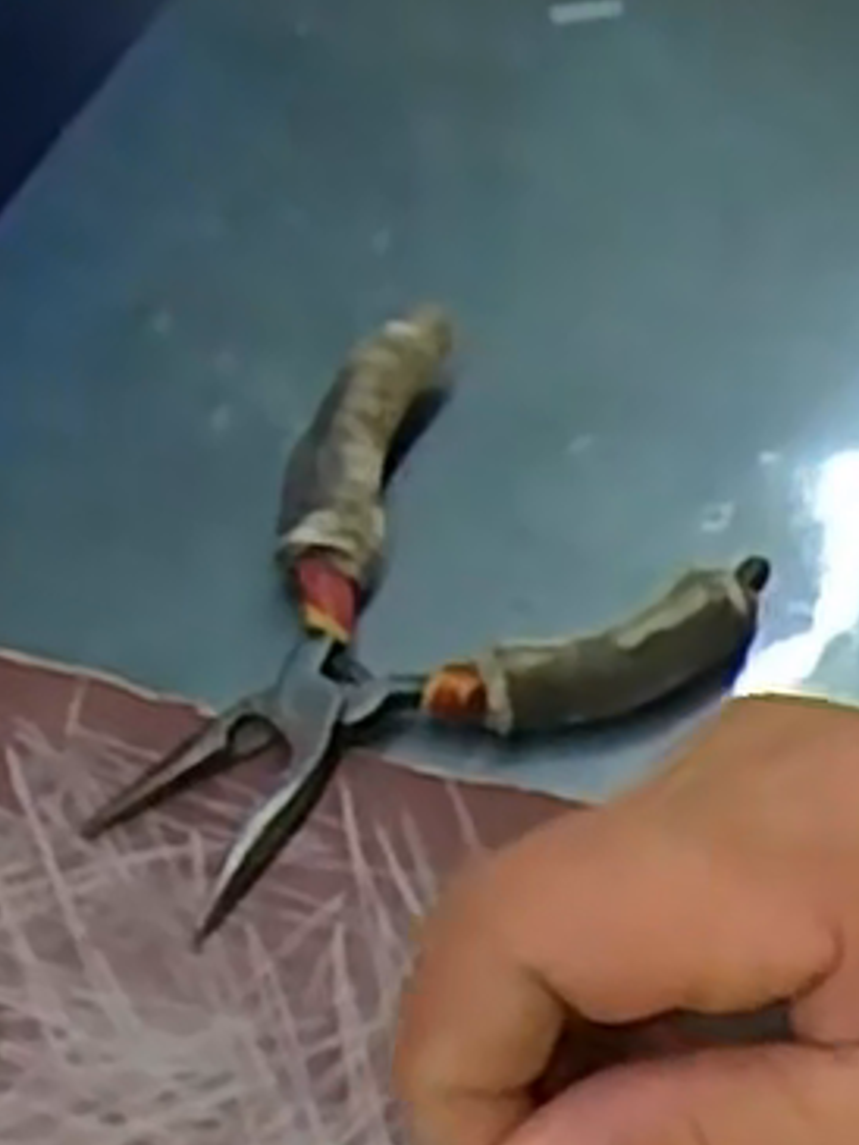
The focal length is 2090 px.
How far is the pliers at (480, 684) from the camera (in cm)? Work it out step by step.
Edges: (452, 346), (83, 832)
Physical span parallel to the image plane: about 11.1 cm
Apparent span = sqrt((452 - 83)^2 + (832 - 346)^2) = 610 px
Distance from the camera = focal length * physical span / apparent span = 2090 * 11.1 / 610 = 38.0 cm
